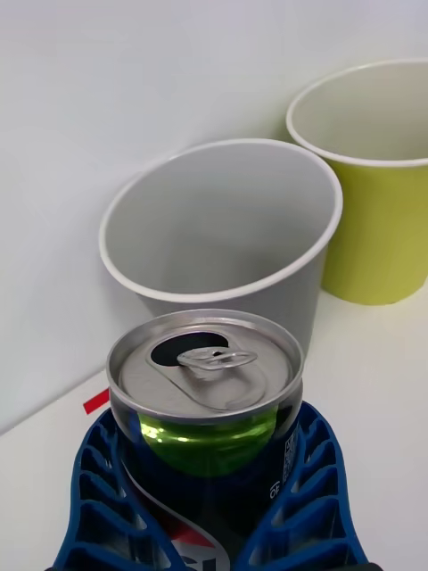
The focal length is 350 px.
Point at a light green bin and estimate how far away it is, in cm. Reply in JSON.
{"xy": [374, 186], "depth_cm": 31.3}
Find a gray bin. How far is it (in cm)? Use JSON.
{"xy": [222, 232], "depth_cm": 42.4}
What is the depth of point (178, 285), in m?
0.43
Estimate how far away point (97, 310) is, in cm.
43.8
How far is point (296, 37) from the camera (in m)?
0.36
